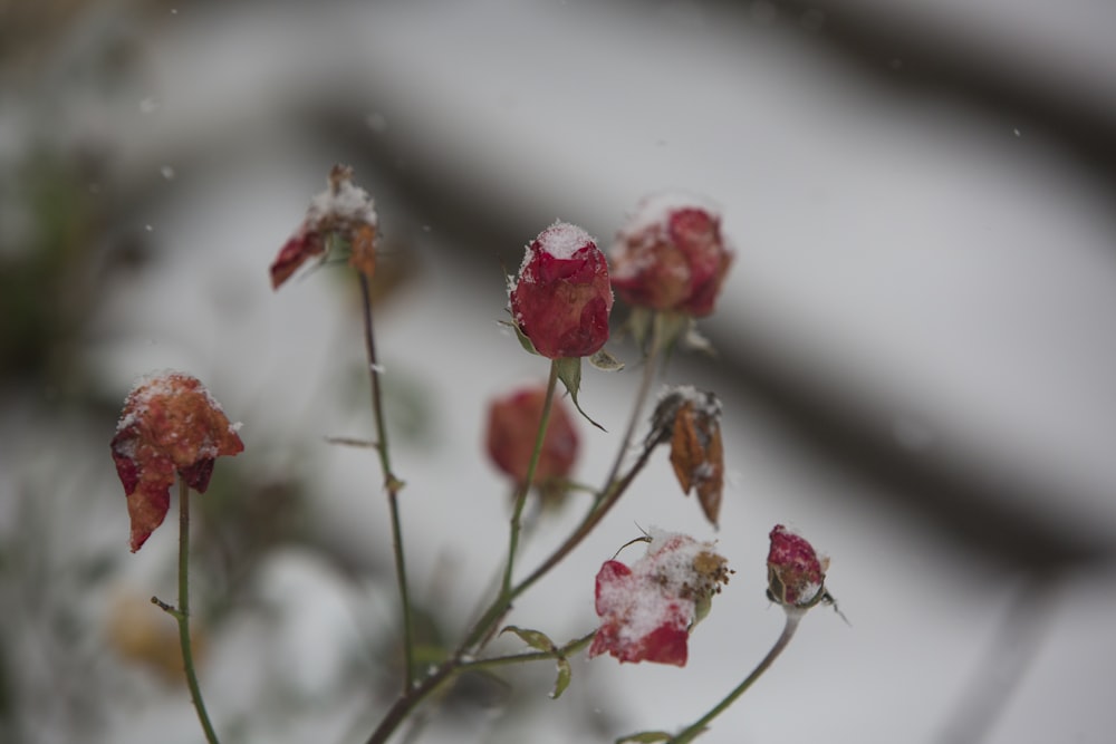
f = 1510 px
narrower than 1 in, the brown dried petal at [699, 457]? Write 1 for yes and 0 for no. 1
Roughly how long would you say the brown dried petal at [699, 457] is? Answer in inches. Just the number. 1.2
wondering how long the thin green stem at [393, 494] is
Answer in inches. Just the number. 4.1
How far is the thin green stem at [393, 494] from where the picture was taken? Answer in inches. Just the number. 14.9
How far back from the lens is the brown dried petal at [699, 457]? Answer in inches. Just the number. 13.8
